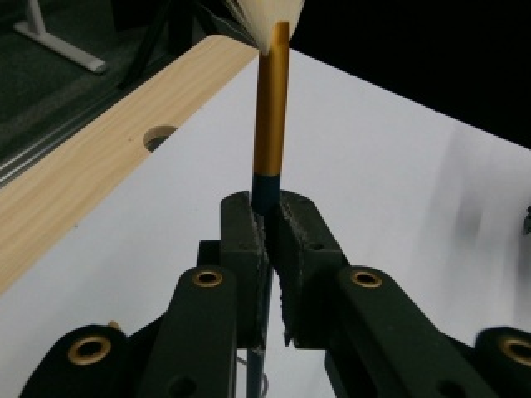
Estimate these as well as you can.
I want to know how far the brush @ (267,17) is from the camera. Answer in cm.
approx. 8.3cm
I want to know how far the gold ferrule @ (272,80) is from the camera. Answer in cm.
approx. 8.7cm
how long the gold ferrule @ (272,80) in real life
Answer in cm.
approx. 3.6cm
